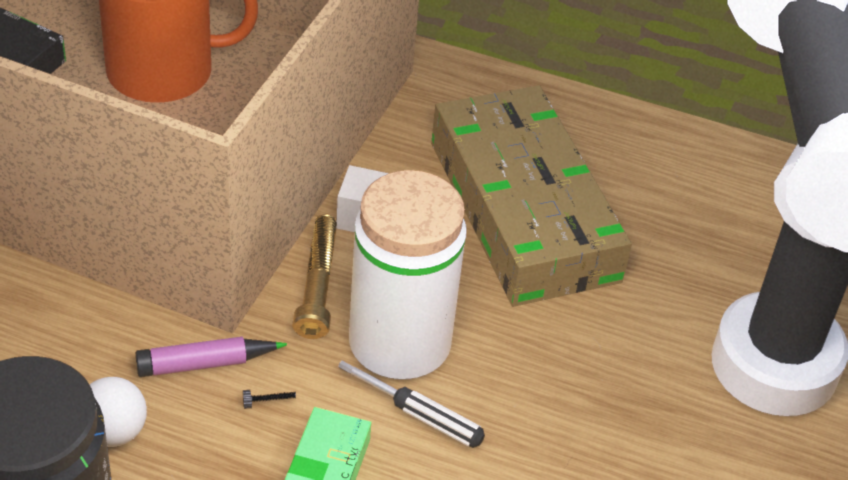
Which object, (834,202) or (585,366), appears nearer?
(834,202)

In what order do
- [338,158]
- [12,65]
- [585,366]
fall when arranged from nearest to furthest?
1. [12,65]
2. [585,366]
3. [338,158]

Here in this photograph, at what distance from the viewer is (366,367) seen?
3.375 feet

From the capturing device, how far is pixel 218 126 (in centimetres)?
118.0

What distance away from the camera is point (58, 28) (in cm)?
124.4

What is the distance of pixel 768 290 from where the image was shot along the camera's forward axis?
3.264 ft

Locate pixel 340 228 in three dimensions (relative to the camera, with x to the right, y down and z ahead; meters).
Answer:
(-0.059, -0.008, 1.120)

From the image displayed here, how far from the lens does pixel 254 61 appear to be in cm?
123.4

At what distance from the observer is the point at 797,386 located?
101.0 cm

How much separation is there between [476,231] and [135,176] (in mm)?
262

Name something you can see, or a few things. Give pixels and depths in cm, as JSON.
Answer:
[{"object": "screwdriver", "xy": [425, 410], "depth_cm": 99.9}, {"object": "ball", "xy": [120, 409], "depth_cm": 95.2}]

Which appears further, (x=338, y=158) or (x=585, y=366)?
(x=338, y=158)

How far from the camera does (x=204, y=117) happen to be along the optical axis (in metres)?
1.186

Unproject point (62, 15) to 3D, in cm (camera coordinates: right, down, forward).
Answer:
(-28.7, -17.8, 125.6)

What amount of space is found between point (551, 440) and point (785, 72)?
0.281 metres

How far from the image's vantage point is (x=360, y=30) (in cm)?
108.5

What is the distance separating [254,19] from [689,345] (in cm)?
41.1

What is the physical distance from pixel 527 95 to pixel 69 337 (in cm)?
37.8
